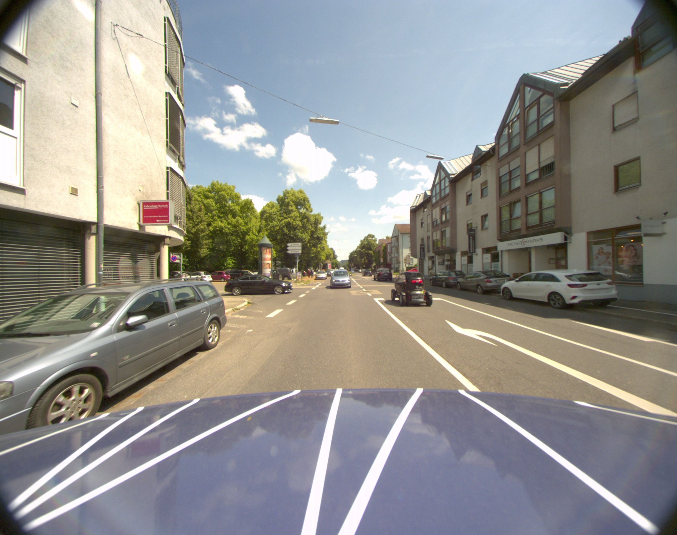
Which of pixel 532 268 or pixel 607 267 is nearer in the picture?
pixel 607 267

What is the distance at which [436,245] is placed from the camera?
28.7m

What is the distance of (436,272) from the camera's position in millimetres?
29956

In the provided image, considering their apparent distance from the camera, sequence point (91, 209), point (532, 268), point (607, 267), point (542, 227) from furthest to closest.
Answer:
point (532, 268) > point (542, 227) > point (607, 267) > point (91, 209)

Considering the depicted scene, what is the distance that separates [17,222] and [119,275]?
105 inches

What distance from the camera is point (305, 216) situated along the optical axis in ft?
117

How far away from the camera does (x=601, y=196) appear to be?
451 inches

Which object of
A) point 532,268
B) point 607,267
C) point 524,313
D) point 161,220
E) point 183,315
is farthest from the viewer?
point 532,268

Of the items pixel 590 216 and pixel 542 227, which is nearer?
pixel 590 216

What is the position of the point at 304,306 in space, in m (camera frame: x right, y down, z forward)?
(-1.68, 1.70, 11.21)

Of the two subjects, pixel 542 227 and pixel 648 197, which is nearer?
pixel 648 197

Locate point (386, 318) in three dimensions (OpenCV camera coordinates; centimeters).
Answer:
(164, 168, 837)

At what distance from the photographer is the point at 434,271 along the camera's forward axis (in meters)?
30.8

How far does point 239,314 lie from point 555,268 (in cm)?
1875

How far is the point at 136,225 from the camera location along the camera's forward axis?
7.52 m

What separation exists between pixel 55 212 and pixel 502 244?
22.3 meters

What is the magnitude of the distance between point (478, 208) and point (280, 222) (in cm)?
2533

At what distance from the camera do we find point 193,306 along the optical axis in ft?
15.5

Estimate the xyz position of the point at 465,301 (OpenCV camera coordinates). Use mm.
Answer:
(6883, 1684, 13014)

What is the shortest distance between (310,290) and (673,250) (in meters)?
18.5

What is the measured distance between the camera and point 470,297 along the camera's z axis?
15050 millimetres

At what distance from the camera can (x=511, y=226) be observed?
16.7 metres

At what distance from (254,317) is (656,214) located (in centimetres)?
1624
